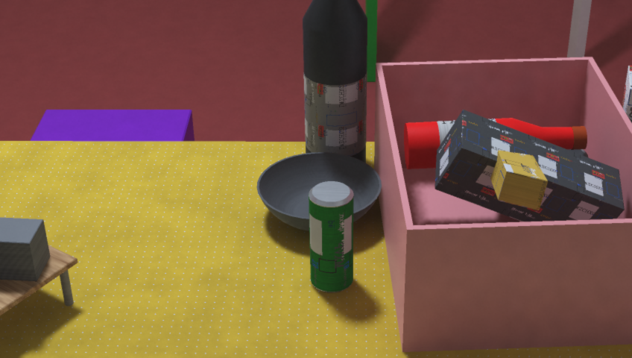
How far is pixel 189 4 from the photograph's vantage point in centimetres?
426.0

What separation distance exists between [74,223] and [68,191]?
0.085 metres

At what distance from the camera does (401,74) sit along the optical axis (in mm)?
1439

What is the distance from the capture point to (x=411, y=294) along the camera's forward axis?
3.756 ft

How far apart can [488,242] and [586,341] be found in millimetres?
189

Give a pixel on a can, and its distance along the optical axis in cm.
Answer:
(331,236), 123.2 cm

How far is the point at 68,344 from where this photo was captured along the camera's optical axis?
1.208 m

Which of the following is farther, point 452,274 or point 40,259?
point 40,259

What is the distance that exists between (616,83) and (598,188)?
2.499 meters

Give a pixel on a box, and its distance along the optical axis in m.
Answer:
(562,168), 1.235 m

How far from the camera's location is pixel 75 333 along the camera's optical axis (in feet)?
4.023

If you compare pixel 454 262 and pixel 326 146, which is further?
pixel 326 146

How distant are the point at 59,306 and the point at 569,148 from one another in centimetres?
67.2

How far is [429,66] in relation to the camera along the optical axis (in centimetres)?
143.4

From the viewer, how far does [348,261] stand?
126.3 cm

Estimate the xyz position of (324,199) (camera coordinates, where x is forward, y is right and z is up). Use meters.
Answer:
(1.215, 0.010, -0.024)

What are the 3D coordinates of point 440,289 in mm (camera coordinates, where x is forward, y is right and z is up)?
(1142, 137, -120)

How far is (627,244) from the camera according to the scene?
111.8 centimetres

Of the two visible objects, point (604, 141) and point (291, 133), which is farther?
point (291, 133)
